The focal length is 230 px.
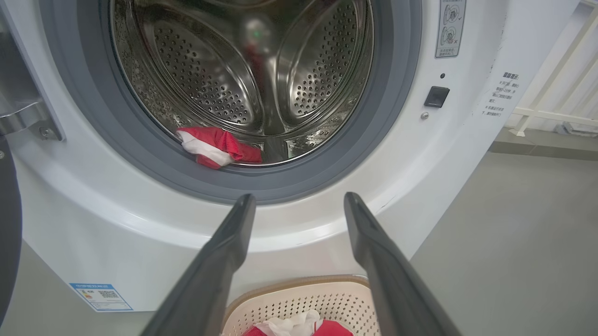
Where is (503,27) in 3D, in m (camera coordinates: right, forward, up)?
(0.187, 0.197, 0.124)

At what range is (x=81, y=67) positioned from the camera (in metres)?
0.190

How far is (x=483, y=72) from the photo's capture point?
0.225 meters

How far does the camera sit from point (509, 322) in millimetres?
500

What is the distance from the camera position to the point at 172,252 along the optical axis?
0.326 metres

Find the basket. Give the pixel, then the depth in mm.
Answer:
(303,294), 401 mm

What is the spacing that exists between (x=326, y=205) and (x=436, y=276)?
1.527 feet

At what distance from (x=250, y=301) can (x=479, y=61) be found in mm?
446

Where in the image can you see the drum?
(210, 69)

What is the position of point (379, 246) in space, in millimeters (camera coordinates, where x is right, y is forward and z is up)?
(25, 72, -27)

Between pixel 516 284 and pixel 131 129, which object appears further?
pixel 516 284

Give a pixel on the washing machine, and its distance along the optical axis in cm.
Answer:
(117, 223), 28.1 cm

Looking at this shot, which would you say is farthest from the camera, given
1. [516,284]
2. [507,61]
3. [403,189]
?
[516,284]

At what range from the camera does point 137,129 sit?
25.4 cm

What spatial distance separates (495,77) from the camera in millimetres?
225

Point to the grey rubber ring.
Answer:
(290,182)

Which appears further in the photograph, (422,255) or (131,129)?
(422,255)

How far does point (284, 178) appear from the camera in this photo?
1.064ft

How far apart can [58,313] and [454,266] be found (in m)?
0.931

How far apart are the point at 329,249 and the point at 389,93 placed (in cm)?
25.4

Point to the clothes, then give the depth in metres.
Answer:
[217, 147], 0.321 metres

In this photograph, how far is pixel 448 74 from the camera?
237 mm
